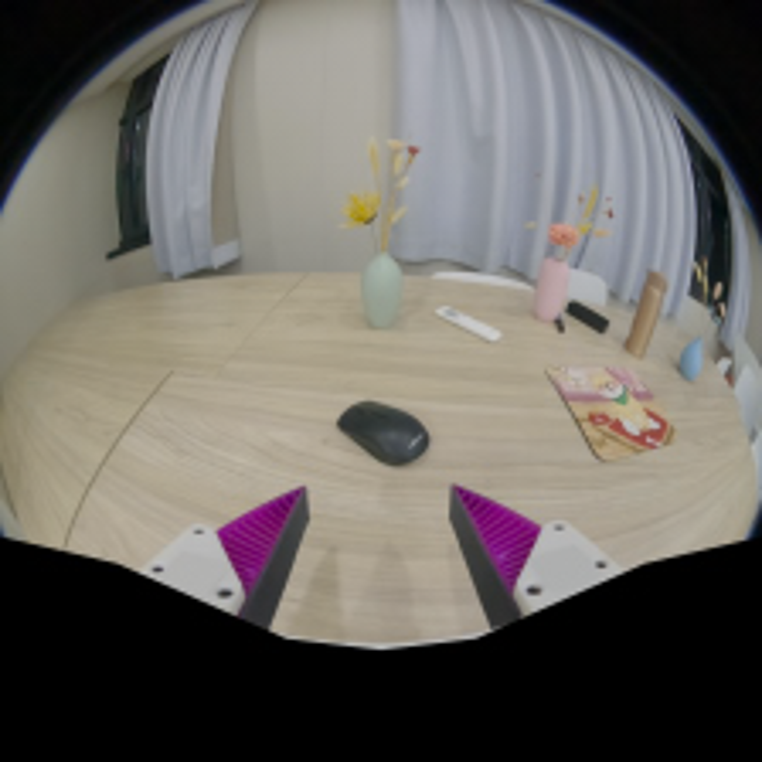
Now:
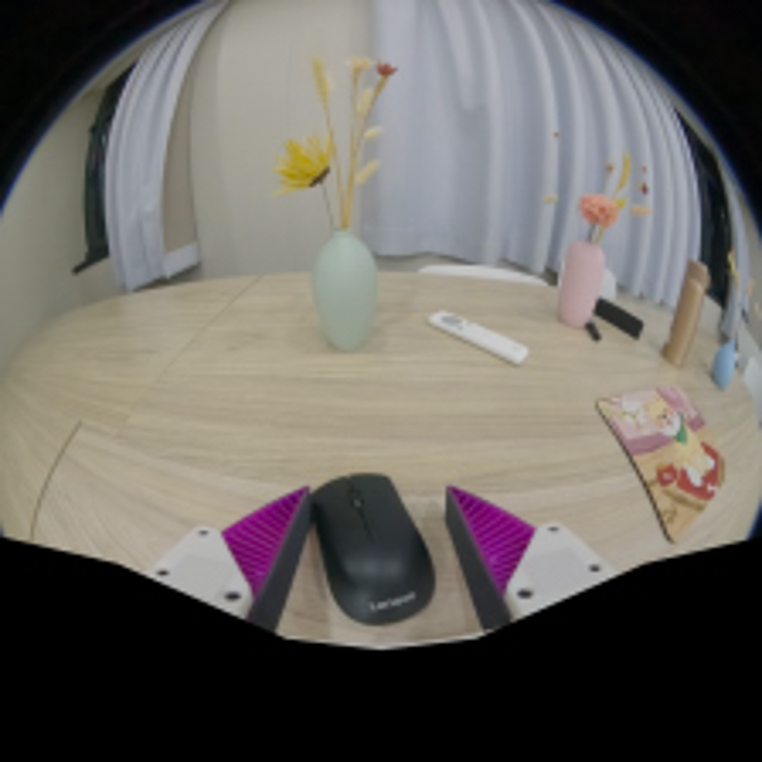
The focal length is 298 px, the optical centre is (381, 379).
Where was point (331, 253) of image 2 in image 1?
[375, 267]
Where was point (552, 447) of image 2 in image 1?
[507, 388]
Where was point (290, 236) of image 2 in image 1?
[324, 239]
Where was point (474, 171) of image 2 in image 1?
[481, 191]
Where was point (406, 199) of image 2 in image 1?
[423, 213]
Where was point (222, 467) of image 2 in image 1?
[308, 388]
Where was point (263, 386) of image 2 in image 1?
[328, 347]
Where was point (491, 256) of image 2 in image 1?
[493, 264]
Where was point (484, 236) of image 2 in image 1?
[487, 247]
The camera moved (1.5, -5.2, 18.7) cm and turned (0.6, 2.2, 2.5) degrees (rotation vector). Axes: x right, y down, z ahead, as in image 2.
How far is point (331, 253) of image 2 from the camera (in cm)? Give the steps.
Match in image 1: (375, 267)
Lens distortion: too large to triangulate
Depth ≈ 27.4 cm
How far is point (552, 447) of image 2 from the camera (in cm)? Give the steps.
Match in image 1: (507, 388)
Lens distortion: too large to triangulate
Depth ≈ 23.2 cm
